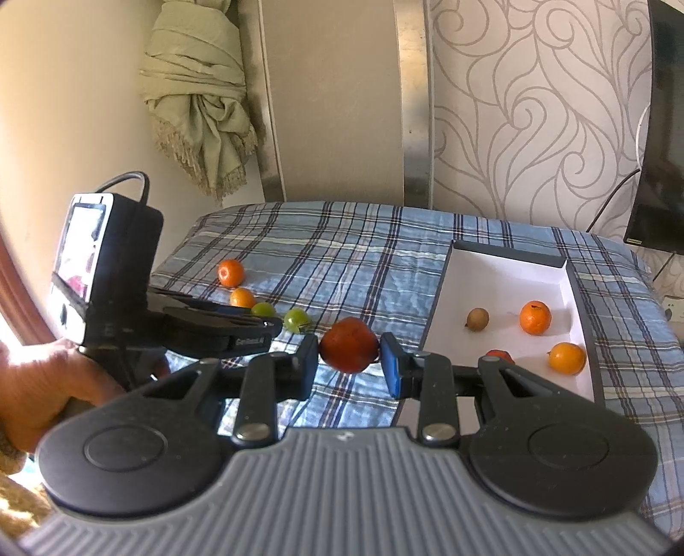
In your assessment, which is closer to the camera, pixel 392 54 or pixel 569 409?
pixel 569 409

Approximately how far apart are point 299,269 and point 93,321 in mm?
350

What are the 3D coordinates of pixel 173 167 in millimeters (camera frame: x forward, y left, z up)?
(628, 398, 220)

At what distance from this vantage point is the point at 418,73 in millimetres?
482

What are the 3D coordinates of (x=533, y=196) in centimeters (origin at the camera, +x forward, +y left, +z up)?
(58.5, -39.8, 14.2)

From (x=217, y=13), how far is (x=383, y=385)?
0.691m

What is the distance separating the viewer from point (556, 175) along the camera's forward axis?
542 millimetres

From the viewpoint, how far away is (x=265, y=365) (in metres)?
0.086

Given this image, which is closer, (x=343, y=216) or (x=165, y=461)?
(x=165, y=461)

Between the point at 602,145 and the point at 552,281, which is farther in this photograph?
the point at 602,145

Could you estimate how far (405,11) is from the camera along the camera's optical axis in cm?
42.0

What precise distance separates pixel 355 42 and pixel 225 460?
0.637 metres

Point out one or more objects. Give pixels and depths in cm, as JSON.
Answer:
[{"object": "small brown fruit", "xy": [478, 320], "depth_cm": 30.9}, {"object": "red-orange persimmon-like fruit", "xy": [349, 345], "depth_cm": 13.0}, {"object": "white floor", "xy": [505, 274], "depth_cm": 39.3}, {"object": "yellow-orange citrus", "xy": [567, 358], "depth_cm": 23.9}]

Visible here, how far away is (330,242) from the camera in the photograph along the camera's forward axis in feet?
1.673

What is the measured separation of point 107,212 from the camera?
11.2cm

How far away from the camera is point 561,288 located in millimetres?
354

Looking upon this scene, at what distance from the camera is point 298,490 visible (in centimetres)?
4.1

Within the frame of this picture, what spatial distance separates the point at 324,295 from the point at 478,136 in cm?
44.7
